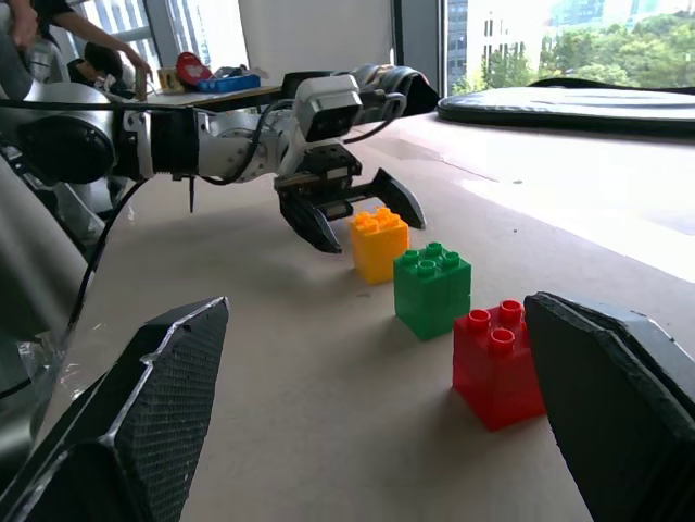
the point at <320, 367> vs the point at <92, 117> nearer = The point at <320, 367>.
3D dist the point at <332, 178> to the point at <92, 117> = 19.4 centimetres.
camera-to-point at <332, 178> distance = 34.6 centimetres.
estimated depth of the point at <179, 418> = 7.3 centimetres.
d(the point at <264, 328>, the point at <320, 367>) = 5.1 centimetres.
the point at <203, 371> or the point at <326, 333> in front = The point at <203, 371>.
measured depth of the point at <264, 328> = 25.3 centimetres.
